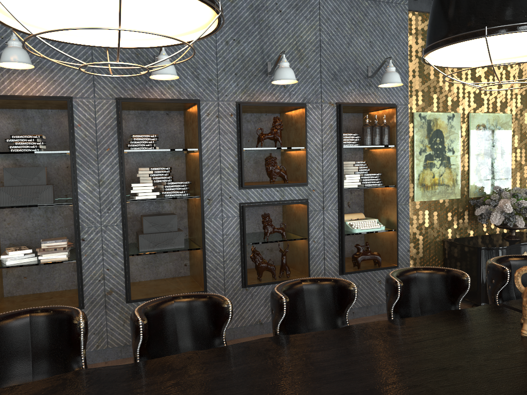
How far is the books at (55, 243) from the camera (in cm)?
399.7
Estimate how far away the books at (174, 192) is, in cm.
436.5
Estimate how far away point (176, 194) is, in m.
4.388
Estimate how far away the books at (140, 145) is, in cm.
424.2
